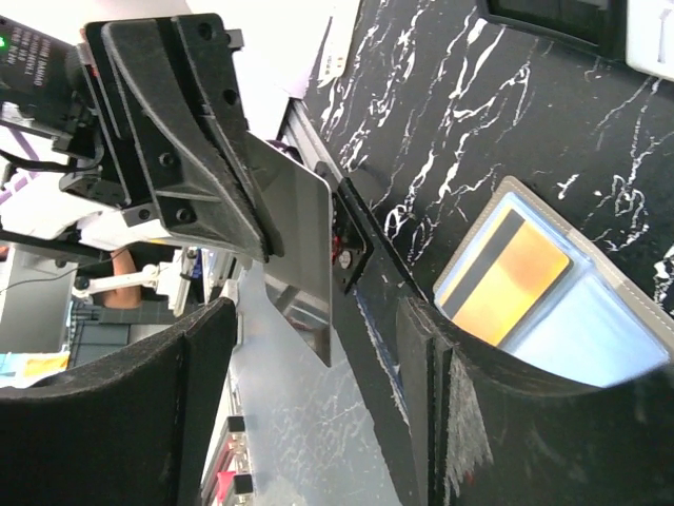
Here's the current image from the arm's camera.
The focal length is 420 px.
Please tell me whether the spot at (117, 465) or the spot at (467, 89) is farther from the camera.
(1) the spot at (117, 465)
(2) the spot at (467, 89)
(2) the spot at (467, 89)
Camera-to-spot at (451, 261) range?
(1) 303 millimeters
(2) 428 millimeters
(1) 303 millimeters
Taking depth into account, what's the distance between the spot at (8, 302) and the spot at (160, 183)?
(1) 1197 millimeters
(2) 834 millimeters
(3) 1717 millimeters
(2) 834 millimeters
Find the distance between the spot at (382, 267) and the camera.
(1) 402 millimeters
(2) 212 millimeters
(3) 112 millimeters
(1) 402 millimeters
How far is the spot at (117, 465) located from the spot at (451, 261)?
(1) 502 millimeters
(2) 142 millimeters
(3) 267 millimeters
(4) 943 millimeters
(3) 267 millimeters
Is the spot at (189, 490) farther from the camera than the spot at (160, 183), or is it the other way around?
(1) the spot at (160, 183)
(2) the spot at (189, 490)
(1) the spot at (160, 183)
